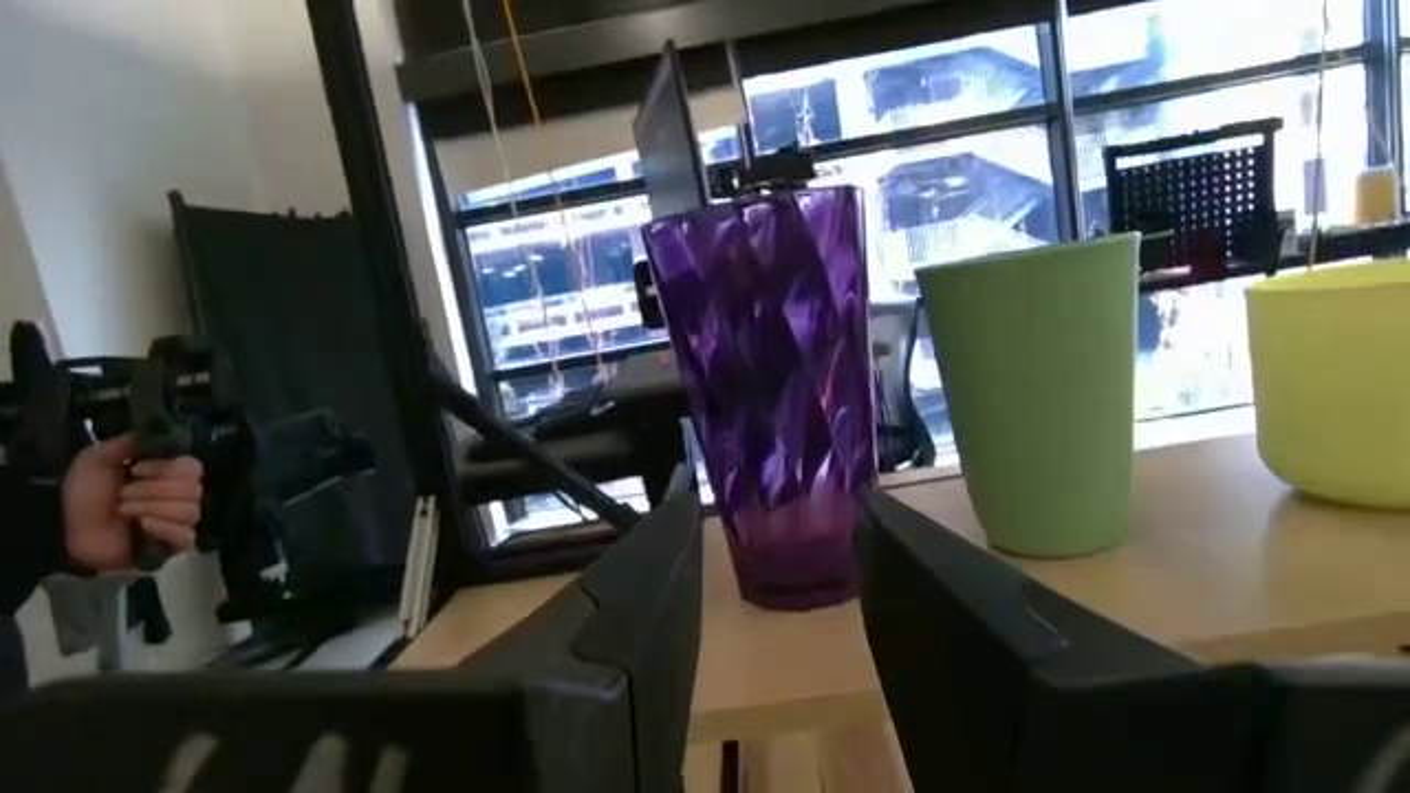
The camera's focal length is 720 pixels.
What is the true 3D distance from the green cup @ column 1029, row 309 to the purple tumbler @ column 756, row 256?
10.5 cm.
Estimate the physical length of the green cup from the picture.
12.2 cm.
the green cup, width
6.8 cm.
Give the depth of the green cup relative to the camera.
26.2 cm.
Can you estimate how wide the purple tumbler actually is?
6.9 cm.
